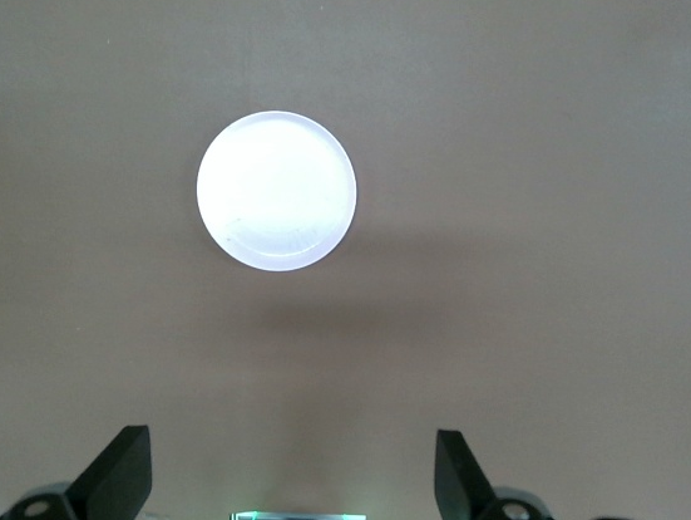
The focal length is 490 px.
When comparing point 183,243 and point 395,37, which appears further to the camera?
point 183,243

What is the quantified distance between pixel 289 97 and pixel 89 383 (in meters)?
0.45

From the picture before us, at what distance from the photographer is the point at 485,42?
54.7cm

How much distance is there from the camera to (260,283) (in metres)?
0.60

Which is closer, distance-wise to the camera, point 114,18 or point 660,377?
point 114,18

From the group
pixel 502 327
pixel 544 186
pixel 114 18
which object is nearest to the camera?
pixel 114 18

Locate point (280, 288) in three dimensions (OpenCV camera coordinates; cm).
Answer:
(-8.2, 3.6, 60.6)

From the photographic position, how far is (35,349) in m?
0.61

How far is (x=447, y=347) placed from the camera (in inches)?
24.93

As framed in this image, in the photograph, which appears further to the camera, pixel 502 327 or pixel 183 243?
pixel 502 327

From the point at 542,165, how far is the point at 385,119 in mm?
195

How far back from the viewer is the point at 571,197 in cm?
59.3

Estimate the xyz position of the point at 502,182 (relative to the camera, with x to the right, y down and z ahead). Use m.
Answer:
(0.187, -0.092, 0.586)

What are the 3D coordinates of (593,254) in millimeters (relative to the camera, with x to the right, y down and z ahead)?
(309, -7, 611)

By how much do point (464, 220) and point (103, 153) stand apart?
1.432ft

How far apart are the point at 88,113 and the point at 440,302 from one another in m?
0.48

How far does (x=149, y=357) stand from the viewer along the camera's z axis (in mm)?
621

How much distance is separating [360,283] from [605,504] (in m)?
0.49

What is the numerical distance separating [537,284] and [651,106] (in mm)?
242

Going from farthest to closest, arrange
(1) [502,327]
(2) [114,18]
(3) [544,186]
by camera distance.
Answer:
(1) [502,327] → (3) [544,186] → (2) [114,18]

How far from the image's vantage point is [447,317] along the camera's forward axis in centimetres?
62.3

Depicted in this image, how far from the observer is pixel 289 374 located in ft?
2.08

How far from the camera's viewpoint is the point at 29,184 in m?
0.56
